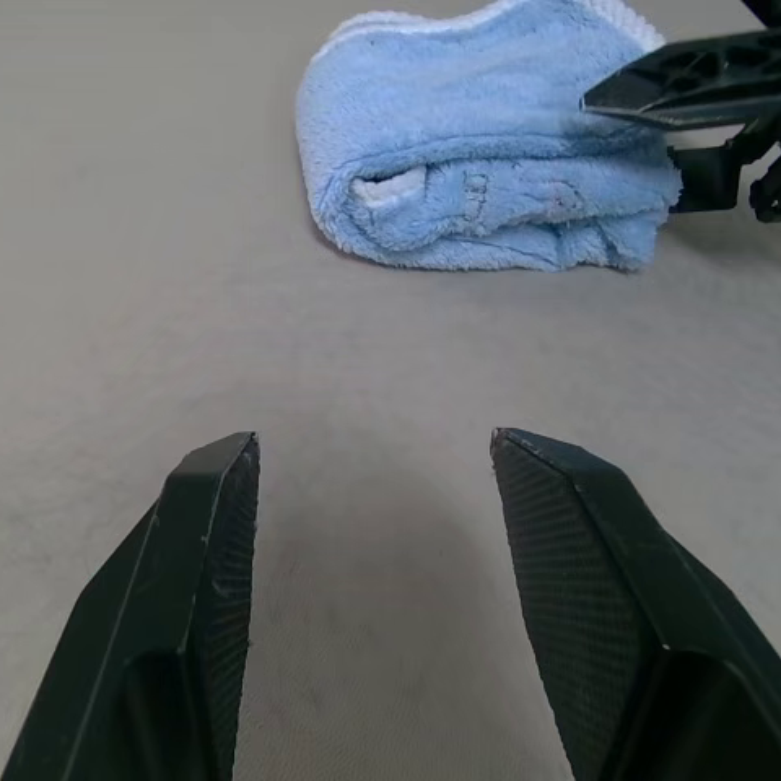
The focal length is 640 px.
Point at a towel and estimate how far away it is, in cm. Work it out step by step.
Position in the image: (451, 147)
Endpoints: (298, 135), (661, 135)
Apparent size = 661 - 298 = 363 px
Real size: about 12.0 cm
Distance = focal length * real size / apparent size = 640 * 12.0 / 363 = 21.2 cm
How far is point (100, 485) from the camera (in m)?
0.156
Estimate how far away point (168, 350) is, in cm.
18.5
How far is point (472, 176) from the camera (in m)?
0.198
